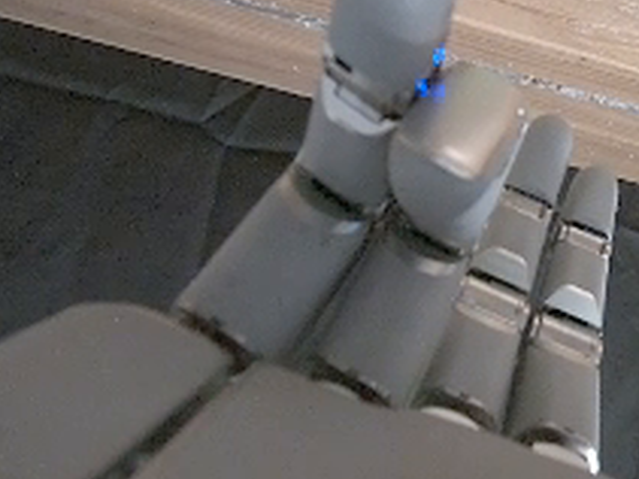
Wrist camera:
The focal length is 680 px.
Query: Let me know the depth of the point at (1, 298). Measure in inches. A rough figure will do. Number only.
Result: 30
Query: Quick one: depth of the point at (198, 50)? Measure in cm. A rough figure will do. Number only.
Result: 64
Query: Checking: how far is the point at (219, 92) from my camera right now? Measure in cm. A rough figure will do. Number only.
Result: 73
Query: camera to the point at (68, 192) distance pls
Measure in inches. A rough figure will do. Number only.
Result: 30
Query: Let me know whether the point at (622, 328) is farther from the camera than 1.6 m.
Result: No
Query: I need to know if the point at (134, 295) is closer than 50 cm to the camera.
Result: No
